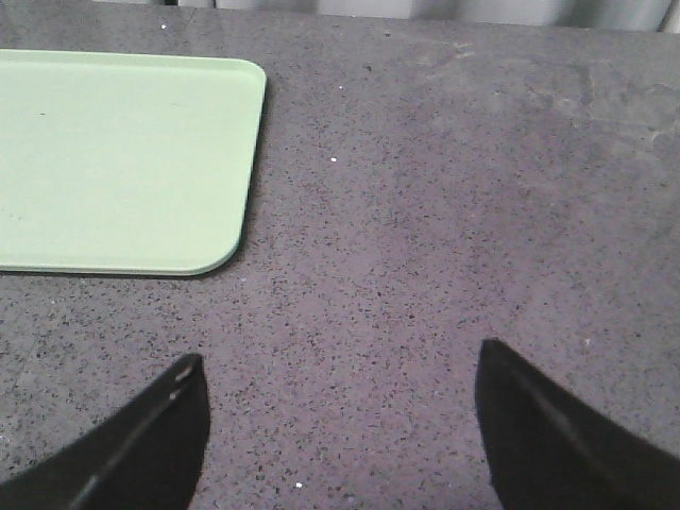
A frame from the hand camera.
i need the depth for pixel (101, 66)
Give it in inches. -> Somewhere near 20.5 in.
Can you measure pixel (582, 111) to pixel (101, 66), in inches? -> Best guess: 18.7 in.
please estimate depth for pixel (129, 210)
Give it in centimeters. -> Its depth is about 39.7 cm.
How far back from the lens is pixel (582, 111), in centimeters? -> I'd estimate 51.2 cm.
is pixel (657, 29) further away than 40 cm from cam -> yes
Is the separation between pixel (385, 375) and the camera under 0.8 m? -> yes
